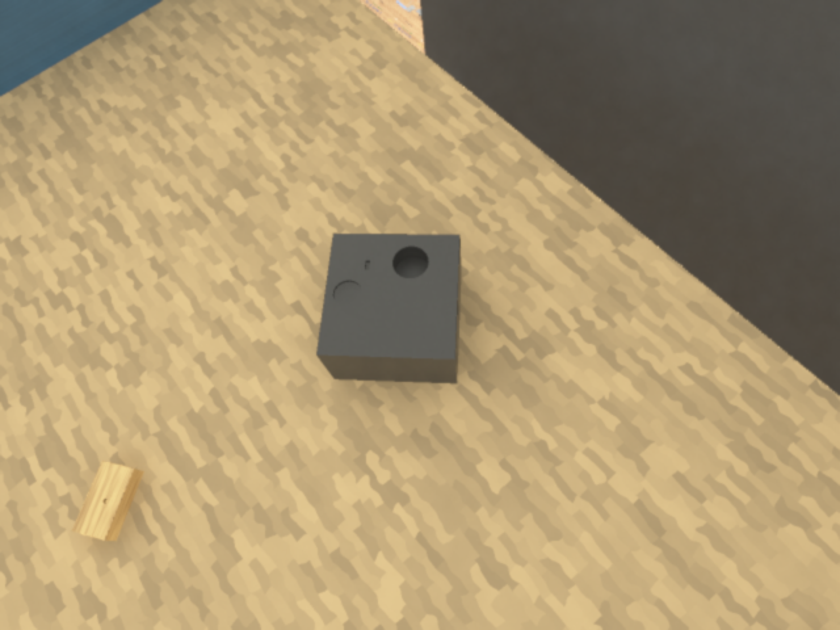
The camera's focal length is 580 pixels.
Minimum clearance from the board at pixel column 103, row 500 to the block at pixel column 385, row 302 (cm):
19.5 centimetres
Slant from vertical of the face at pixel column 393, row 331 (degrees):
90°
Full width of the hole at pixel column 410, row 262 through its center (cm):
3.3 centimetres
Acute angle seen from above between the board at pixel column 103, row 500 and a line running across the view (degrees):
77°
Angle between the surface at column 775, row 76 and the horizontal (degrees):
90°
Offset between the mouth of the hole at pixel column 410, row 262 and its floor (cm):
2.0 centimetres
